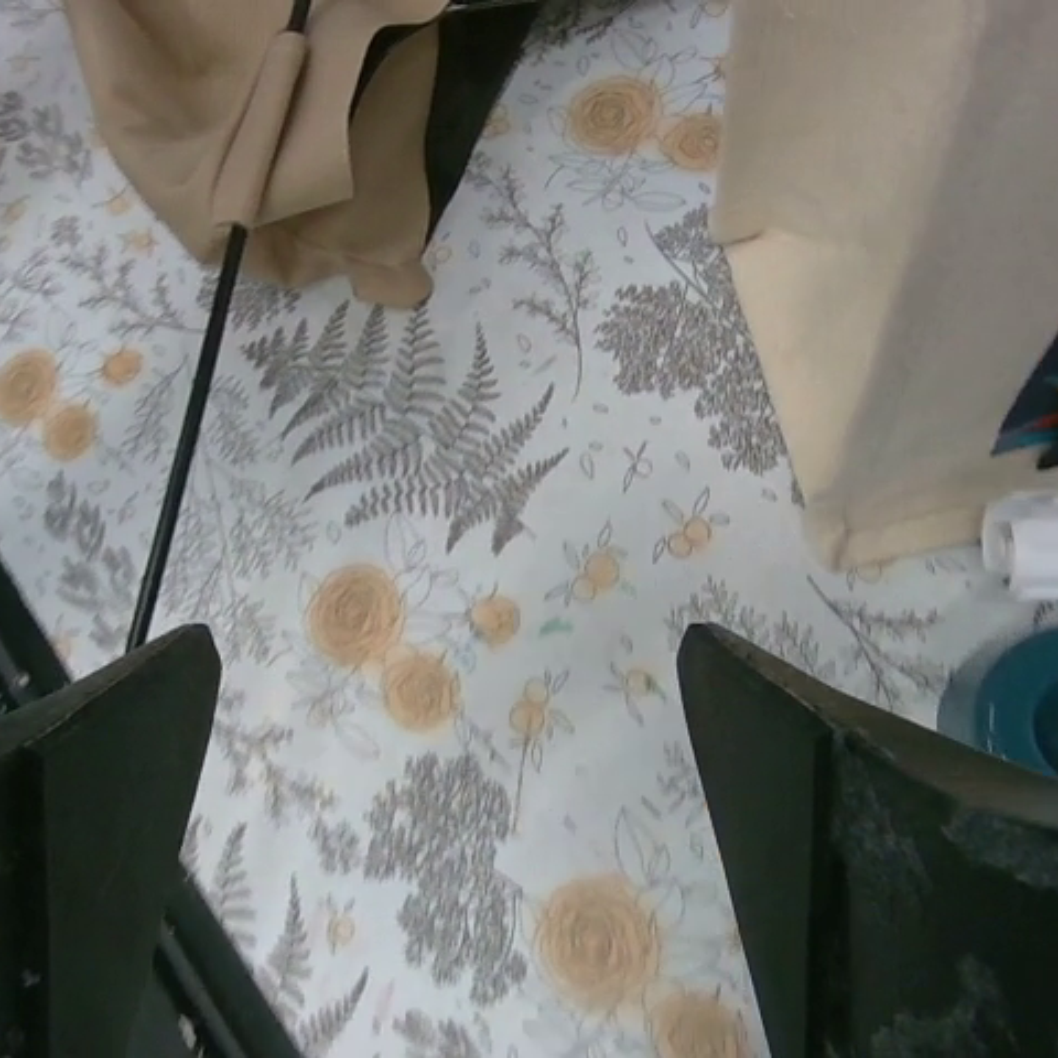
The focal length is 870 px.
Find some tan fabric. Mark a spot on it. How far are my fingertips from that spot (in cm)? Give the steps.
Where the fingertips would meet: at (441, 651), depth ≈ 14.9 cm
Tan fabric: at (175, 67), depth ≈ 41.5 cm
Forward = object depth - fingertip depth = 41.5 - 14.9 = 26.6 cm
Right of the fingertips ≈ -13.2 cm
Down from the fingertips ≈ -24.8 cm
Total distance = √(forward² + right² + down²) = √(26.6² + (-13.2)² + (-24.8)²) = 38.7 cm
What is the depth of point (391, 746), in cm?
32.5
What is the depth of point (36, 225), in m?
0.45
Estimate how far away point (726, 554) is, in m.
0.31
